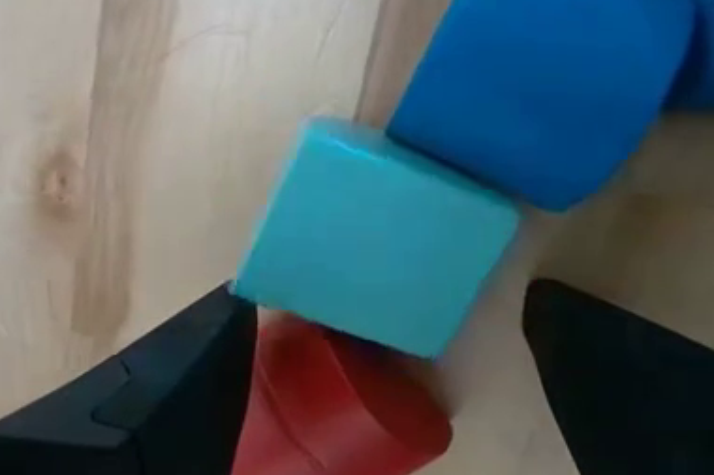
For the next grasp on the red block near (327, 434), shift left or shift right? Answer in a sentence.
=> Relative to the gripper, the red block near (327, 434) is on the left.
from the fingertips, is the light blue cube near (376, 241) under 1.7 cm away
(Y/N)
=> N
